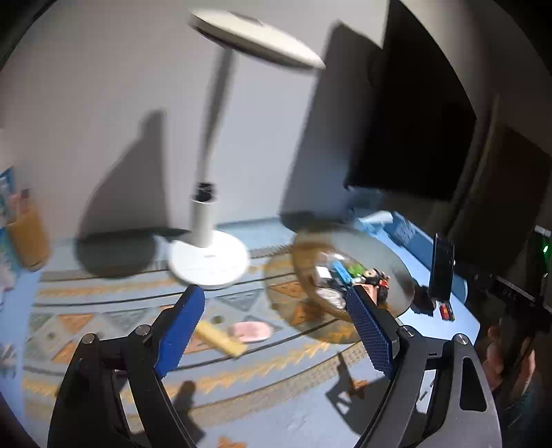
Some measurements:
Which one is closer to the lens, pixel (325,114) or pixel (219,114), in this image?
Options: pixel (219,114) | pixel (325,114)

pixel (219,114)

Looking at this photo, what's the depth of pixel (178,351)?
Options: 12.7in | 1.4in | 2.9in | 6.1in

2.9in

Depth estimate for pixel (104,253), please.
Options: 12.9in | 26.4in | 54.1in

12.9in

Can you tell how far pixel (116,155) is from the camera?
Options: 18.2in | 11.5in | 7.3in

11.5in

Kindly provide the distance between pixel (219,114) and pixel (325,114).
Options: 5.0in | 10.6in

10.6in

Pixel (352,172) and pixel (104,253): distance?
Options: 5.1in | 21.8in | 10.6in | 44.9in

21.8in

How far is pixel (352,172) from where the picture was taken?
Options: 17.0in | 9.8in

17.0in

